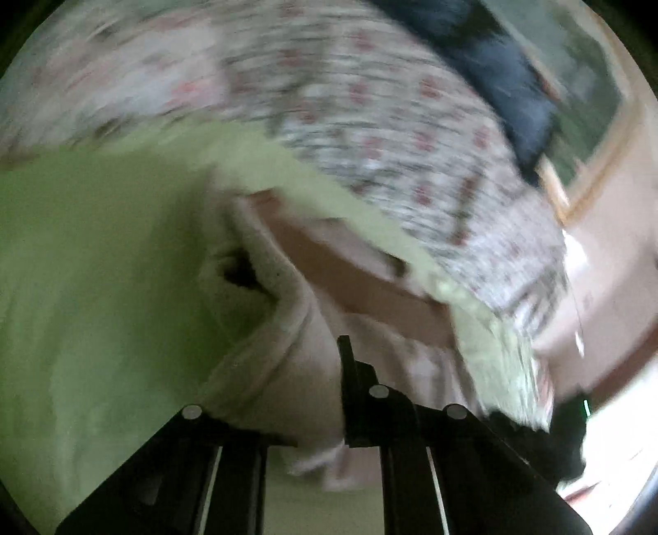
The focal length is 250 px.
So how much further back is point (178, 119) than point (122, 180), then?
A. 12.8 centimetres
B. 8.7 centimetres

B

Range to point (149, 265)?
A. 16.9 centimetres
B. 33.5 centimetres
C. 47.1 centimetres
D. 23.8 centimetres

A

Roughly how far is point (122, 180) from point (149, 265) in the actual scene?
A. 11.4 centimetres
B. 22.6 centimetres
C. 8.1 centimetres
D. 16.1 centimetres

A

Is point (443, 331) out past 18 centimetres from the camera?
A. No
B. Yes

B

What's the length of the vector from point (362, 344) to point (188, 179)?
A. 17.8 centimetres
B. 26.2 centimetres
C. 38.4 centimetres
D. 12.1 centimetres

B

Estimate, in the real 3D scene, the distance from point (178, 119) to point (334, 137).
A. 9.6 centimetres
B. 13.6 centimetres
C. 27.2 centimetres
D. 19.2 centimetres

C

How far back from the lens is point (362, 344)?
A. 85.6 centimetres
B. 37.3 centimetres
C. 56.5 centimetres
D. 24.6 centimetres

D

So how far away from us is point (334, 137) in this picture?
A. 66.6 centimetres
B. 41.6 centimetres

B

